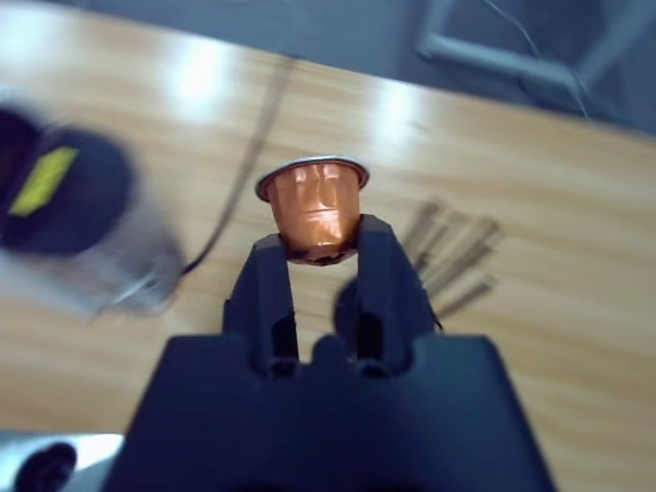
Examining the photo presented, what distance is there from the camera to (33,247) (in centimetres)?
22.1

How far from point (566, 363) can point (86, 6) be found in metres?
2.09

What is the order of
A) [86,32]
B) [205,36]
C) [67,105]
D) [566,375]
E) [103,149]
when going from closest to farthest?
[103,149] < [566,375] < [67,105] < [86,32] < [205,36]

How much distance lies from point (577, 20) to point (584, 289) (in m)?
2.18

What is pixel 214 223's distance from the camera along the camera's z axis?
0.42 m

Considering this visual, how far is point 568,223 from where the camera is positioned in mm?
484

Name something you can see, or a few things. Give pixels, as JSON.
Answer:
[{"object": "copper coffee capsule", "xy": [314, 209]}]

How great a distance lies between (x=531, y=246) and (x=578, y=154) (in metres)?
0.17

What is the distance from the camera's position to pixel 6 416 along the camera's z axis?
0.32 m

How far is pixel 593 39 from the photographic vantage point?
1.90m

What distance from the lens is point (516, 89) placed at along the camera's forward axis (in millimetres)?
1663

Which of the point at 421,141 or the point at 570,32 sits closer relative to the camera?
the point at 421,141

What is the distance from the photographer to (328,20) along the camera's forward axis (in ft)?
5.59

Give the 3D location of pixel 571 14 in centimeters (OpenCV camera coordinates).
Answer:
(129.4, -122.8, 197.5)

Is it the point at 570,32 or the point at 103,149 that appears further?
the point at 570,32

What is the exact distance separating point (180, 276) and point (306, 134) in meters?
0.24

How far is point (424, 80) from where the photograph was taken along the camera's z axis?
1.62 metres

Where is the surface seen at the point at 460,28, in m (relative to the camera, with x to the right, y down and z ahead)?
(0.639, -1.047, 1.810)
